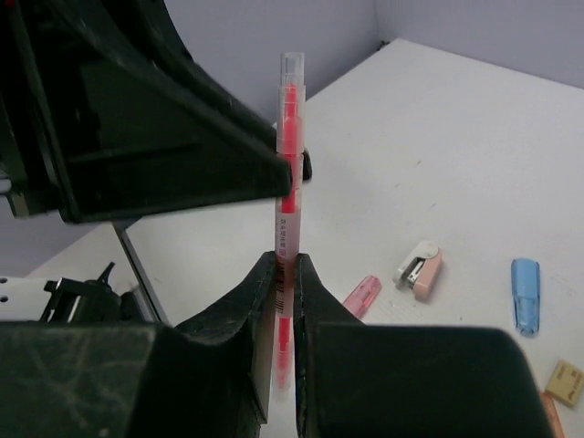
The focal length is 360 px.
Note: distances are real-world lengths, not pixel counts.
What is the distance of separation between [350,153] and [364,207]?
12.1 cm

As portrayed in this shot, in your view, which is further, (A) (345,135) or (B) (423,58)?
(B) (423,58)

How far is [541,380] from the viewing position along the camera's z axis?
0.335 m

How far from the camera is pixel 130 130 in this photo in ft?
0.428

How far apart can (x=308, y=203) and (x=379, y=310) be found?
20.7cm

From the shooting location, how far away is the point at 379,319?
416mm

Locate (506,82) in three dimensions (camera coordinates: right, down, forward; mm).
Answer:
(351, -227, 601)

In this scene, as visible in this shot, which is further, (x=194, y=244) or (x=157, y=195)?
(x=194, y=244)

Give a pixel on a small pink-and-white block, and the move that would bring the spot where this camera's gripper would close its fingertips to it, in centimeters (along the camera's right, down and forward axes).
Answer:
(421,269), offset (14.6, 4.3, 26.4)

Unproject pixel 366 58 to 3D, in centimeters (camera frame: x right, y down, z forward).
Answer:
(15.8, -37.4, 84.7)

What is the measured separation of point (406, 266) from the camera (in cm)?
41.8

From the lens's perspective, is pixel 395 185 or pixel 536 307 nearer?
pixel 536 307

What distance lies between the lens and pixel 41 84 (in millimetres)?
122

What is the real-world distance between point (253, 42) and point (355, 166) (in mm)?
314

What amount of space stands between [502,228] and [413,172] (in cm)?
14.9

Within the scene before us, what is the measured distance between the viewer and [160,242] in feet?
1.975

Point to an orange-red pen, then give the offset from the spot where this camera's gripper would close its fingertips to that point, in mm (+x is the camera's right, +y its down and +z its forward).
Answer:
(288, 137), offset (2, -48, -20)

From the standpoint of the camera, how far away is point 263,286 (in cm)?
10.4

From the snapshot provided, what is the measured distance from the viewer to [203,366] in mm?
45
